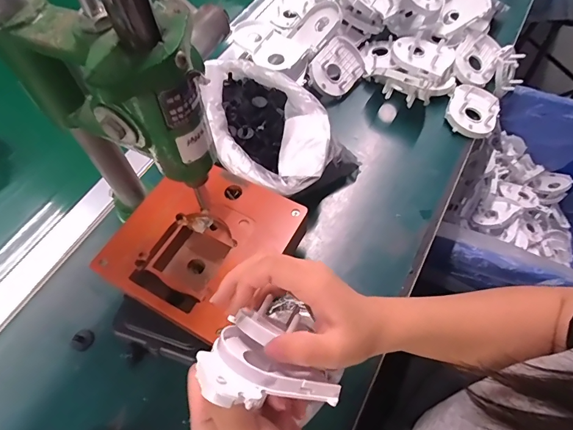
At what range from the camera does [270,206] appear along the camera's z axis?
0.380 meters

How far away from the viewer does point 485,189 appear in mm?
715

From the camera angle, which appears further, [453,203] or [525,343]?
[453,203]

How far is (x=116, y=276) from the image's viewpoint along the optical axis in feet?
1.140

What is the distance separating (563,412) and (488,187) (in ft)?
1.802

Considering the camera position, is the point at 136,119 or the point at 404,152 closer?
the point at 136,119

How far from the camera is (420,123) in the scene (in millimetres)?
527

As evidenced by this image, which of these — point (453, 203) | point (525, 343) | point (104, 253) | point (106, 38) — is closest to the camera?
point (106, 38)

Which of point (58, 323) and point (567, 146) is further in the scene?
point (567, 146)

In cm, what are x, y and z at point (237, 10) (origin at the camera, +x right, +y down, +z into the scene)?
(-9.6, -39.6, 74.1)

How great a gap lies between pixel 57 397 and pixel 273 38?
0.511 m

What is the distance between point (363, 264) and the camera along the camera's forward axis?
41.6cm

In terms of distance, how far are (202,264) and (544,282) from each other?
0.480m

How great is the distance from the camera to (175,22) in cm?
20.9

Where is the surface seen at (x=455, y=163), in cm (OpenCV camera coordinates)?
(21.3, -6.4, 48.2)

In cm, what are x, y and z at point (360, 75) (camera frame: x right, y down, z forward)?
(10.6, -19.9, 54.6)

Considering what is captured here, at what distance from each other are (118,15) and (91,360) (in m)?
0.332

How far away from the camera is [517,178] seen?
2.665ft

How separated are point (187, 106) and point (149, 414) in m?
0.285

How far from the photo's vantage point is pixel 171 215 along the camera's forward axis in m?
0.374

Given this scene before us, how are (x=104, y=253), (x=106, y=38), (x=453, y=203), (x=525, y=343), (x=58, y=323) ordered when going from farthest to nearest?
(x=453, y=203)
(x=58, y=323)
(x=104, y=253)
(x=525, y=343)
(x=106, y=38)

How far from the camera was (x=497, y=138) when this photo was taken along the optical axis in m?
0.763

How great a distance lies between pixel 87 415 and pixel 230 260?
19.1 centimetres
